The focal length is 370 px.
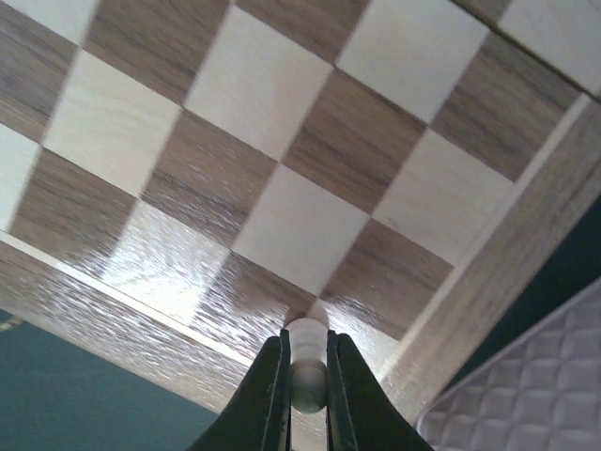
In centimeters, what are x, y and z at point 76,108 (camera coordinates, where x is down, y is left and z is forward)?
(-3.3, 6.1, 10.0)

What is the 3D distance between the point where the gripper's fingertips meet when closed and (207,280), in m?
0.039

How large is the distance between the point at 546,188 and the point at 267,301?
0.088 meters

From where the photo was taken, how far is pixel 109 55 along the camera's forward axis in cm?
9.7

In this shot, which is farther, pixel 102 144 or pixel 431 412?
pixel 431 412

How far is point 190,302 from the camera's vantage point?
11.5cm

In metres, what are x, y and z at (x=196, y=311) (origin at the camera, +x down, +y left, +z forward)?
(0.027, 0.031, 0.115)

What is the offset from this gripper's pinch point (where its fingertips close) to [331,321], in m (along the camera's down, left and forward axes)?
(-0.003, -0.008, 0.020)

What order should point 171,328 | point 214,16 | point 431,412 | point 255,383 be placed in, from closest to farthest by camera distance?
point 255,383, point 214,16, point 171,328, point 431,412

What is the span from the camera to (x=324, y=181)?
10.5 centimetres

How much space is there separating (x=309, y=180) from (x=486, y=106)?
5.2 centimetres

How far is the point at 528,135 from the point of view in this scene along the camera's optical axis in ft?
0.332

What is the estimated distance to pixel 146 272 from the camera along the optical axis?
11.2 cm

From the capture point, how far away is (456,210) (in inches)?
4.20

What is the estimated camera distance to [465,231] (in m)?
0.108

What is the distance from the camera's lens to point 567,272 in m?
0.137

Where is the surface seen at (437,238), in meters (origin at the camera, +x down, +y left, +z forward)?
(0.003, -0.042, 0.109)

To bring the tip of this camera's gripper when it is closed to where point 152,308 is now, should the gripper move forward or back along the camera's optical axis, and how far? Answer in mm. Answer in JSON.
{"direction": "forward", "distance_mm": 20}

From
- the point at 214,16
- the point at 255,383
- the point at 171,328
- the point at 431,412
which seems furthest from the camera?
the point at 431,412

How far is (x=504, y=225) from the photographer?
107 millimetres

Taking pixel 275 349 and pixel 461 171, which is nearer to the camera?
pixel 275 349

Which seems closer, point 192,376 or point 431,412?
point 192,376

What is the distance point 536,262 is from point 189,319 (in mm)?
109

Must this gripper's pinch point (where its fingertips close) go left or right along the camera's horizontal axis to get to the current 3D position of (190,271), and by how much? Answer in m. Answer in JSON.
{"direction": "left", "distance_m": 0.035}

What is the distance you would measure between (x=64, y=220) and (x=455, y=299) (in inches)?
4.77

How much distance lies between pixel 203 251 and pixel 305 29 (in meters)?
0.068
